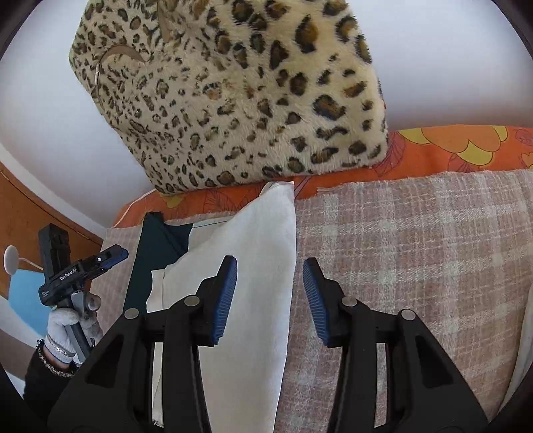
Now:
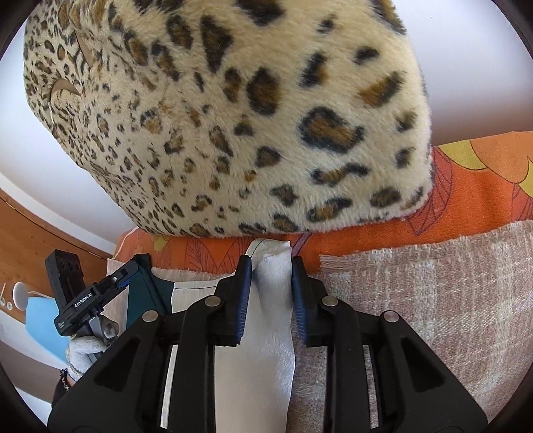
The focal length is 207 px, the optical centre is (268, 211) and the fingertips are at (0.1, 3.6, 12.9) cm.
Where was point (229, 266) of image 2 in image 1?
[247, 204]
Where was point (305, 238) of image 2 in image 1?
[307, 180]
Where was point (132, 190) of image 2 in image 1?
[167, 147]
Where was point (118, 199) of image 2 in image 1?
[145, 157]
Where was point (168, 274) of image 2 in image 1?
[185, 220]
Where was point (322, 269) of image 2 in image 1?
[318, 193]
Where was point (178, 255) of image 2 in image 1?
[196, 205]
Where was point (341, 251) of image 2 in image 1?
[331, 184]
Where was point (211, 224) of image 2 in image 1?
[239, 169]
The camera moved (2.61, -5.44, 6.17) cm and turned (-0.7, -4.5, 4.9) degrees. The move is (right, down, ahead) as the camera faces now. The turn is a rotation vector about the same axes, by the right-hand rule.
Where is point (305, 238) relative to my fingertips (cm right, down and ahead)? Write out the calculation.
Same point in image 1: (307, 180)
Lens distortion: small
Without the rotation = (307, 180) rotated by (0.7, 4.5, -4.9) degrees = (321, 173)
Shift in y = 173 - 238 = -65 px
Pixels from centre = 173 - 211 = -38 px
Depth = (focal length * move down - pixels from centre * move ahead) / shift = (207 * (-5.44) - (-38) * 6.17) / (-65) = (-1126.08 - (-234.46)) / (-65) = -891.62 / (-65) = 13.7 cm
Right of the camera = (x - centre x) * depth / focal length = (305 - 268) * 13.7 / 207 = 2.4 cm
Down from the camera = (y - centre y) * depth / focal length = (238 - 211) * 13.7 / 207 = 1.8 cm
From the fingertips = (right, down, depth) - fingertips = (2.4, 1.8, 13.7) - (0.1, 3.6, 12.9) = (2.3, -1.8, 0.8) cm
Between the fingers? maybe
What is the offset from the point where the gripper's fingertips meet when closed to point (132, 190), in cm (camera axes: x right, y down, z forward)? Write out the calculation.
Same point in image 1: (167, 147)
Lens distortion: too large to triangulate
Depth ~ 18.7 cm
Right of the camera ~ -14.6 cm
Down from the camera ~ -2.2 cm
From the fingertips = (right, down, depth) - fingertips = (-14.6, -2.2, 18.7) - (0.1, 3.6, 12.9) = (-14.7, -5.8, 5.8) cm
Between the fingers? no
